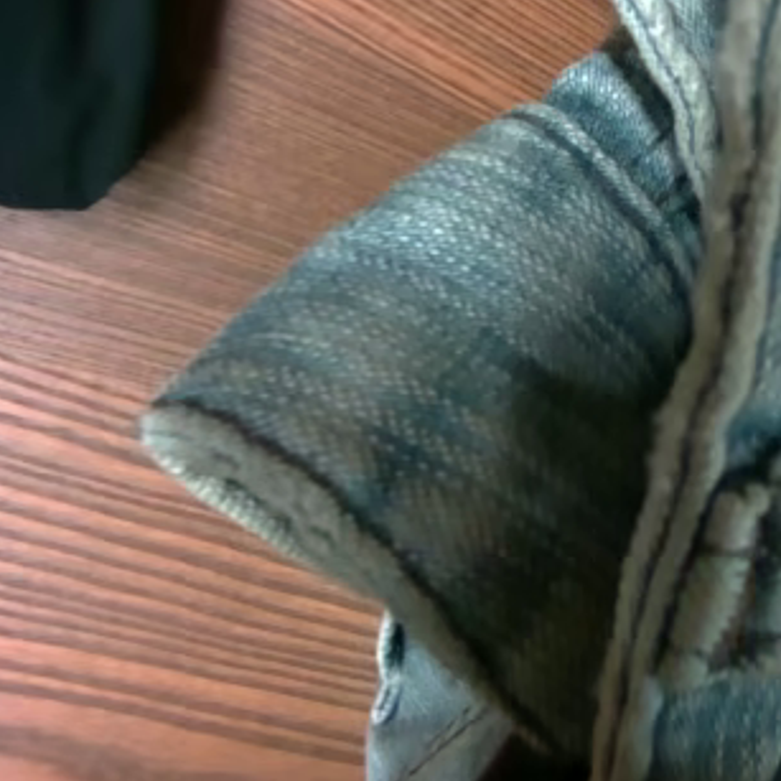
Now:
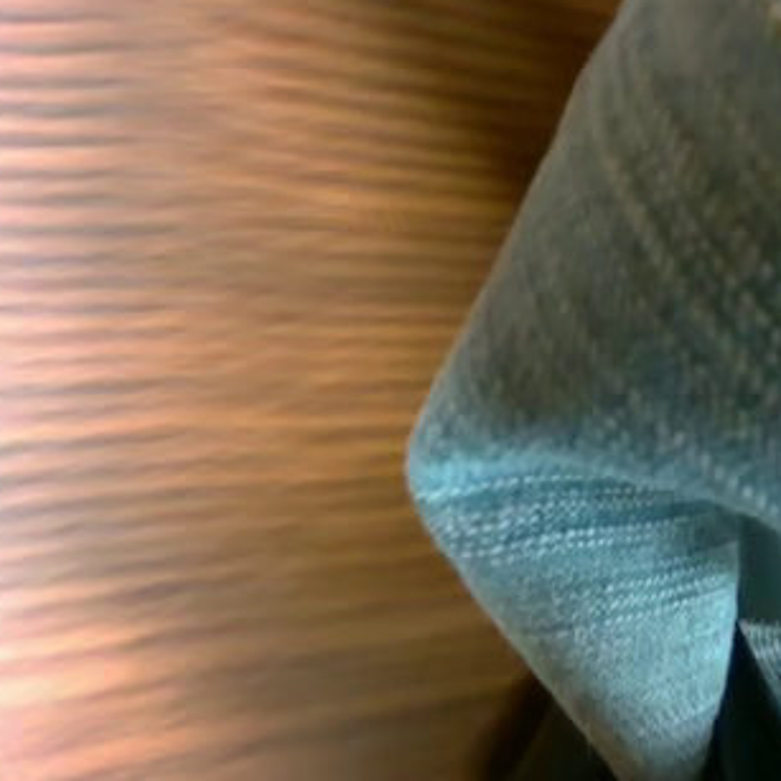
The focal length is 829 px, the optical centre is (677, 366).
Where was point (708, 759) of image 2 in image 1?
on the gripper
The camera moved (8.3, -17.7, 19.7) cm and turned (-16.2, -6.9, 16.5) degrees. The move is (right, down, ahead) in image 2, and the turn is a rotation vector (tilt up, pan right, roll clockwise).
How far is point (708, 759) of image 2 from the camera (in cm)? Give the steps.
In image 1: it moves with the camera, so can't triangulate
Depth ≈ 6.6 cm
